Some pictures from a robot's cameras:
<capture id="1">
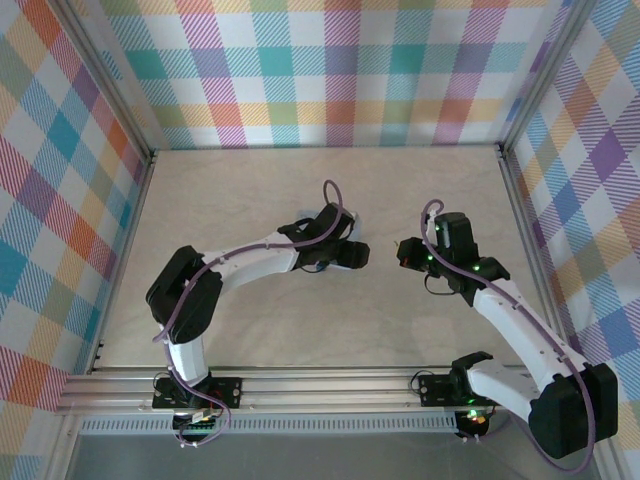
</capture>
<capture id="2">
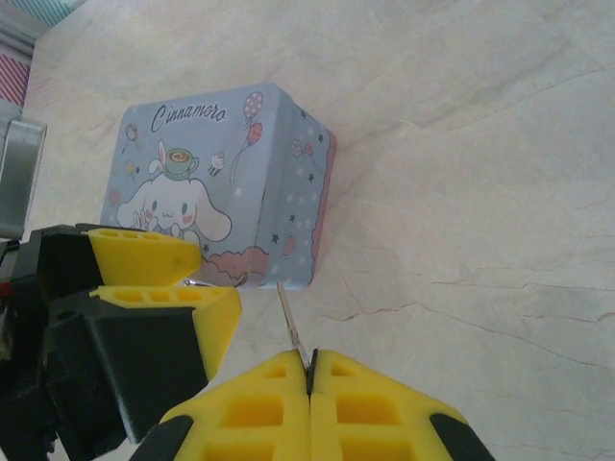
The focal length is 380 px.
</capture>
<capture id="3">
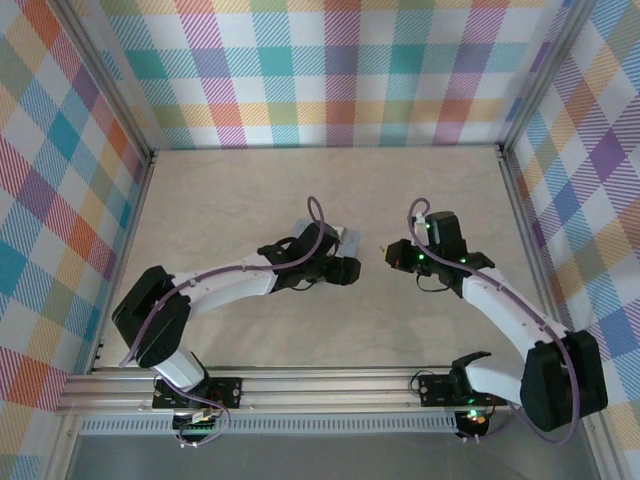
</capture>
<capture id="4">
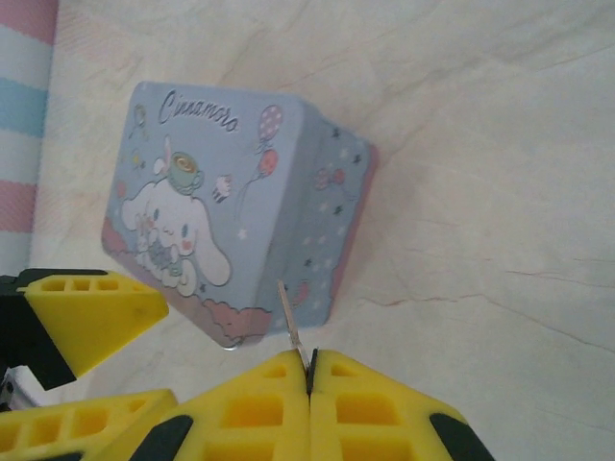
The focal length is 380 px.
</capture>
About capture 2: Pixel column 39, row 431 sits 13.7 cm from the camera.
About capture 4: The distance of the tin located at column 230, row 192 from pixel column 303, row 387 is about 13.7 cm.
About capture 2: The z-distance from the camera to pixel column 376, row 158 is 26.5 cm.
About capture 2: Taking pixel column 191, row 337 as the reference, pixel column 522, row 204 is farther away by 6.2 cm.
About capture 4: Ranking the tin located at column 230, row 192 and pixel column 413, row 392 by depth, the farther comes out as the tin located at column 230, row 192.
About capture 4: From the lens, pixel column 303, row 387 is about 7.3 cm away.
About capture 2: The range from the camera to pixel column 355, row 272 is 25.9 cm.
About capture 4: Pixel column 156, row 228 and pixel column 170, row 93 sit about 8.6 cm from each other.
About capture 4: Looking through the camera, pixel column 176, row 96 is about 23.5 cm away.
